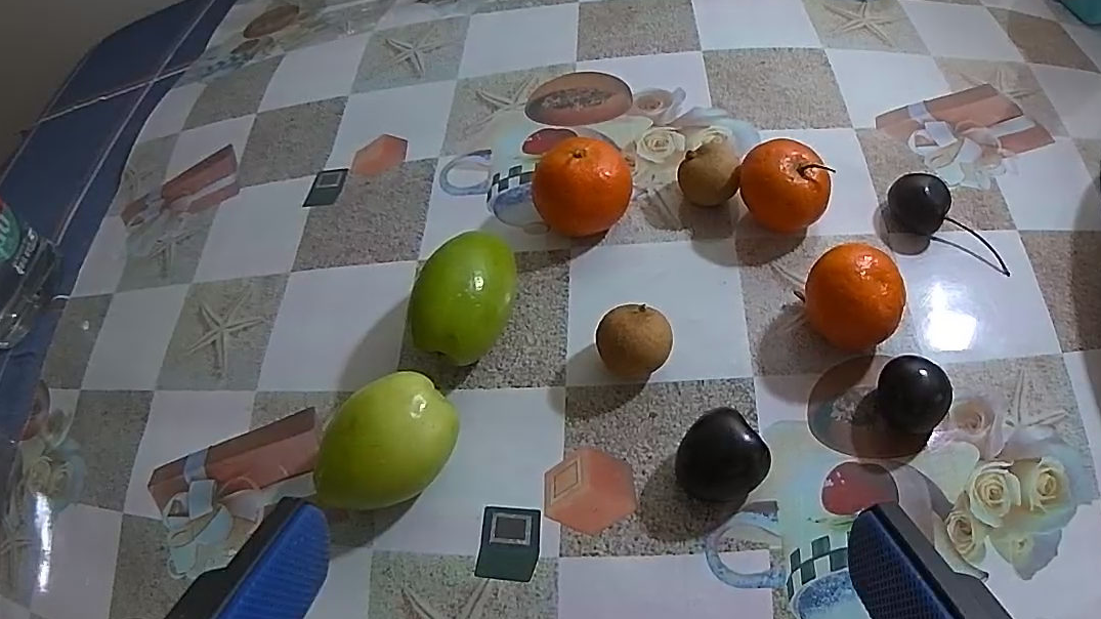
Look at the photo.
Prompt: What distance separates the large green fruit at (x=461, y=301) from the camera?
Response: Approx. 21.2 centimeters

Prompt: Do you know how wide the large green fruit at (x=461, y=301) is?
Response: Approx. 3.5 centimeters

